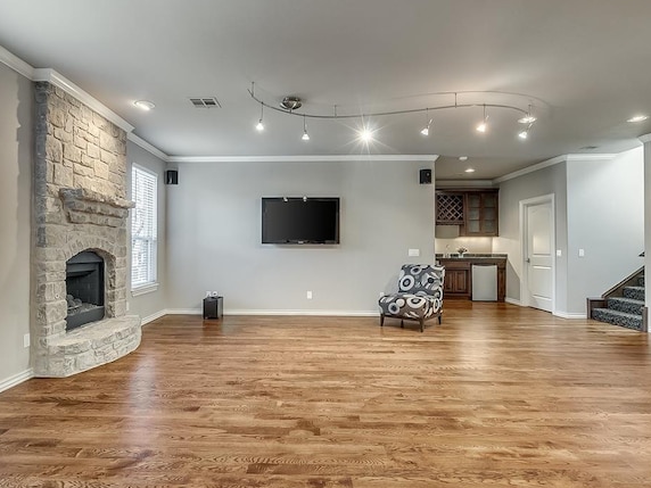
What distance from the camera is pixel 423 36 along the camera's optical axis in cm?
251

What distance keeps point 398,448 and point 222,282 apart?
4.58 meters

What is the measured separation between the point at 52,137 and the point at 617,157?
7693 millimetres

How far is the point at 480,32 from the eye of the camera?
2.43 meters

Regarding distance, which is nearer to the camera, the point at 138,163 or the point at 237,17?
the point at 237,17

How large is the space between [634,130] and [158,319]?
7279mm

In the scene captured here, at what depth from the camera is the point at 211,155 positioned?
593 centimetres

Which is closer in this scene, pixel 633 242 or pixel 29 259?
pixel 29 259

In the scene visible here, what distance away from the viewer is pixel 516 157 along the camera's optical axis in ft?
19.6

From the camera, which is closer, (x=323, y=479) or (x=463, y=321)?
(x=323, y=479)

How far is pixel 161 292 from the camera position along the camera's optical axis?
5.93 m

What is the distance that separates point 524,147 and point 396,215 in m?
2.17

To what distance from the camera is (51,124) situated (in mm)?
3299

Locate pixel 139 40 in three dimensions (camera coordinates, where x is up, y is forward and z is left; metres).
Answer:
(1.49, 2.64, 1.36)

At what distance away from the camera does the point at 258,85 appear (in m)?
3.33

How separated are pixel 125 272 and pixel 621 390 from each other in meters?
5.33

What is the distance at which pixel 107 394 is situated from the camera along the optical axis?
9.31 ft

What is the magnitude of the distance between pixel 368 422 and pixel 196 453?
106 centimetres

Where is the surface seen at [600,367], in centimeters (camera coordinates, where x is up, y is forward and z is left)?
(-120, 334, -266)

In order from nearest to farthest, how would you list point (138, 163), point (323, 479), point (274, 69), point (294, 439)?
point (323, 479) → point (294, 439) → point (274, 69) → point (138, 163)

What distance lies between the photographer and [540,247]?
655cm

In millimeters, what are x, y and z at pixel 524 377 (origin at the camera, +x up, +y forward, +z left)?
(-1194, 3118, -1782)

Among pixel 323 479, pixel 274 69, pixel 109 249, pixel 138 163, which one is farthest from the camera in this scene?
pixel 138 163
